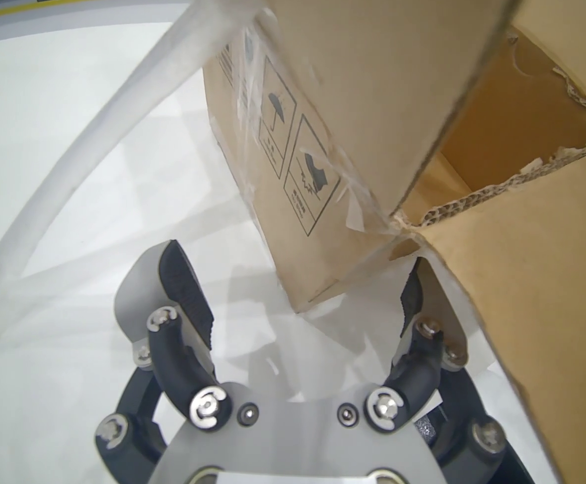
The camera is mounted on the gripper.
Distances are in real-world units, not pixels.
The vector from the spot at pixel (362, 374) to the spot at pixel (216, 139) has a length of 28.5 cm.
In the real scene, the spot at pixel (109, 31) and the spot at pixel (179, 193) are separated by 29.9 cm, point to point.
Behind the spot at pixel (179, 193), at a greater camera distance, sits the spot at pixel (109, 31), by 7.7 cm.
